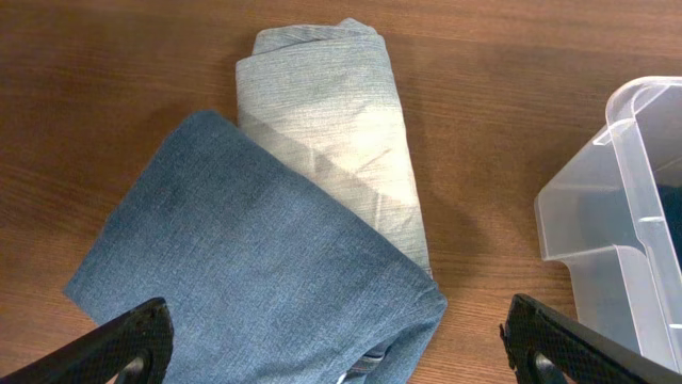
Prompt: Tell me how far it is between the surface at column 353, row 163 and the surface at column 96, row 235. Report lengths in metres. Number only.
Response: 0.252

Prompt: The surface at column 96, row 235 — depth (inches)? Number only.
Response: 12.8

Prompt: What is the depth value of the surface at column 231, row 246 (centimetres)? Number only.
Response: 23.5

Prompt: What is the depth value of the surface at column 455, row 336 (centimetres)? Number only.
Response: 28.2

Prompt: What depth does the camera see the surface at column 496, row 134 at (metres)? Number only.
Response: 0.345

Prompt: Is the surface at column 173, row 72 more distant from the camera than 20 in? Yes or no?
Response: No

